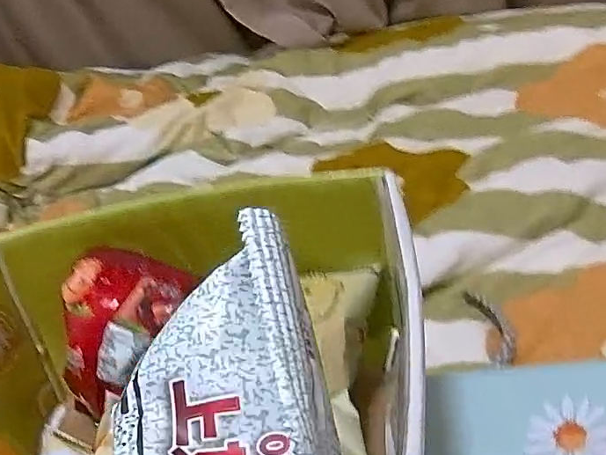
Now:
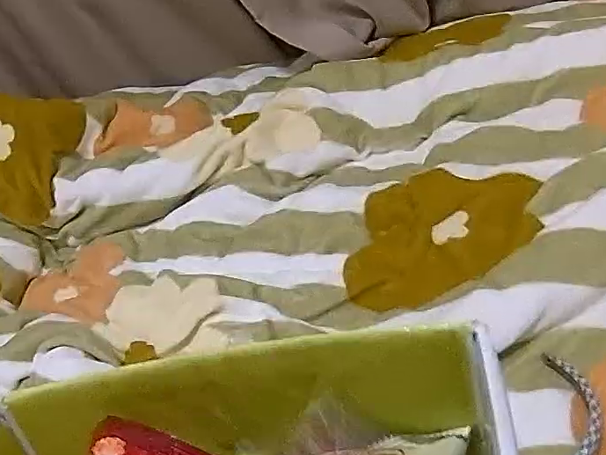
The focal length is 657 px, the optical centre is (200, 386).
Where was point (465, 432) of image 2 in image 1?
[377, 268]
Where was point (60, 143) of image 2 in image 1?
[35, 107]
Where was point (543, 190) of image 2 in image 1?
[472, 161]
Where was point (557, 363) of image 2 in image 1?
[475, 298]
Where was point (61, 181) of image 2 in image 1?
[33, 142]
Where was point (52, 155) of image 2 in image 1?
[26, 118]
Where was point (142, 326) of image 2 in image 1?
hidden
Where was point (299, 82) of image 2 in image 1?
[261, 66]
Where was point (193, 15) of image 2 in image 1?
[168, 4]
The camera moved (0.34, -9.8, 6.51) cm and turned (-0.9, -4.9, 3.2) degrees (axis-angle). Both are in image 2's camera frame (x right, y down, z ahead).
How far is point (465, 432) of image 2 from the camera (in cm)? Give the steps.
Same point in image 1: (377, 268)
Lens distortion: too large to triangulate
Depth: about 26.6 cm
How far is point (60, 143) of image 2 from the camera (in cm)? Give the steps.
Same point in image 1: (35, 107)
Lens distortion: too large to triangulate
Depth: about 105.5 cm
